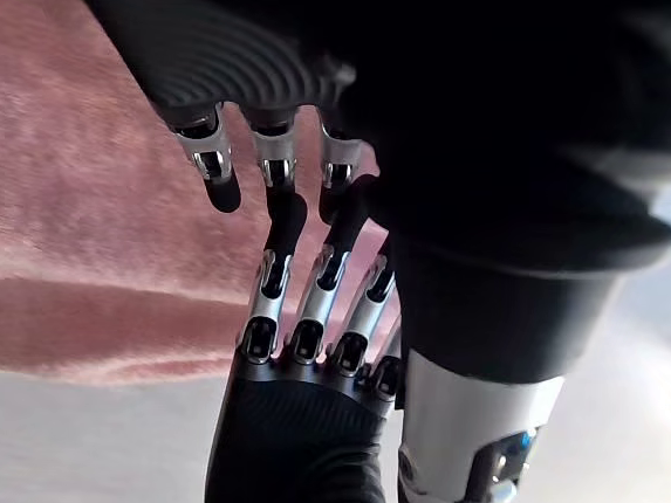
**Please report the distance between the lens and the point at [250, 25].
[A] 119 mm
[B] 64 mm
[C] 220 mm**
[B]

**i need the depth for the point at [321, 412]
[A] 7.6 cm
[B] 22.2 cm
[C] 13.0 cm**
[C]

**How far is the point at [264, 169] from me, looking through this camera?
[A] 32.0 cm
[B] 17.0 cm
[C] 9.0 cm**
[B]

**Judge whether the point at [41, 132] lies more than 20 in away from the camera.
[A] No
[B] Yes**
[A]

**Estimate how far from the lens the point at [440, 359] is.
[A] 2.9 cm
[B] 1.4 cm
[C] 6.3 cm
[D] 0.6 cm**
[C]

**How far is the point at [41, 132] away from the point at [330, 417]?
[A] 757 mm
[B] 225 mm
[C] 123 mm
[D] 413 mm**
[B]

